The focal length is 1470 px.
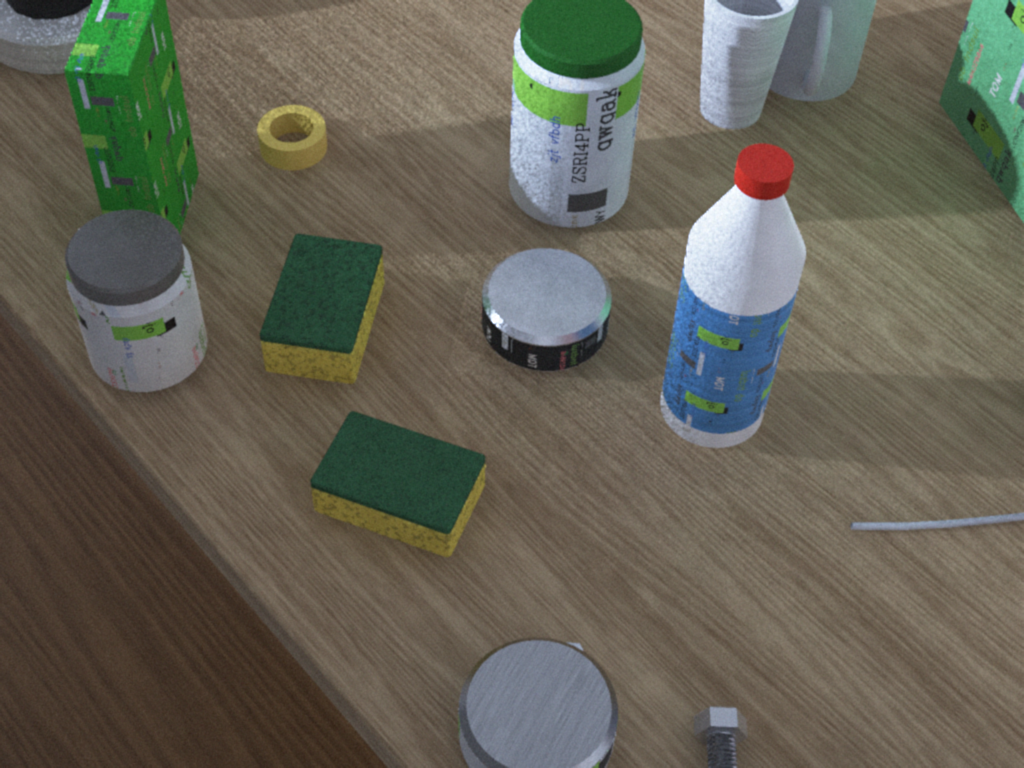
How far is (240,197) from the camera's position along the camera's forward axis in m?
1.056

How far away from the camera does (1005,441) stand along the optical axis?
940 mm

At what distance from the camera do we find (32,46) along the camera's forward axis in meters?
1.106

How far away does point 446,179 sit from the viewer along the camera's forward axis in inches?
42.25

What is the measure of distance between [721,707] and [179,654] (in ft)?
3.612

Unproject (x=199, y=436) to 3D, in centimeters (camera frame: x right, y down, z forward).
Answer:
(-19.6, 3.3, 92.5)

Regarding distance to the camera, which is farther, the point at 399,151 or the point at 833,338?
the point at 399,151

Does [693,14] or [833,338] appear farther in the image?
[693,14]

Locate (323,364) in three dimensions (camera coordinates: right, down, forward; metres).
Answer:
(-0.120, -0.012, 0.940)

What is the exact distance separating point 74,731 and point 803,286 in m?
1.082

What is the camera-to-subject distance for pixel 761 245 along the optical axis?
2.632 ft

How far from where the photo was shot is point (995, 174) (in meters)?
1.083

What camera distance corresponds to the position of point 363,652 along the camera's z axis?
835 millimetres

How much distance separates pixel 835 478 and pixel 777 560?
2.91 inches

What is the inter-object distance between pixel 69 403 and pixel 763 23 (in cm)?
126.0

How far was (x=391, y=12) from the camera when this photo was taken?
1.190 metres

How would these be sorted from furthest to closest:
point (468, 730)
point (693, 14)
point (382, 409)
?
1. point (693, 14)
2. point (382, 409)
3. point (468, 730)

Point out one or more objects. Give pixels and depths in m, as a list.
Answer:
- sponge (398, 483): 0.869 m
